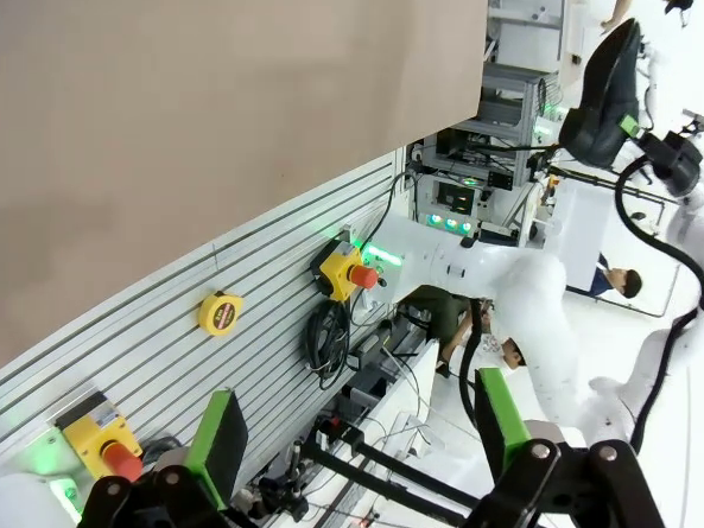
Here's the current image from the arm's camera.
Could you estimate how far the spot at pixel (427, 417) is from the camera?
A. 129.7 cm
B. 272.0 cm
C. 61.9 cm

A.

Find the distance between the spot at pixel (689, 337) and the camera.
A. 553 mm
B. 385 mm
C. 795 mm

A.

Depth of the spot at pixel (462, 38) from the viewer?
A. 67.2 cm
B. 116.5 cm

A.

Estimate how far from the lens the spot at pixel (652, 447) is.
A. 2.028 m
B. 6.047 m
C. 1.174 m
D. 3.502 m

A.

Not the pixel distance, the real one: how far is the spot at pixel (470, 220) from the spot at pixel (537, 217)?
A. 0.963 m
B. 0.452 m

B.

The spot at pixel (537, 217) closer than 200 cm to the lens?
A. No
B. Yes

A.

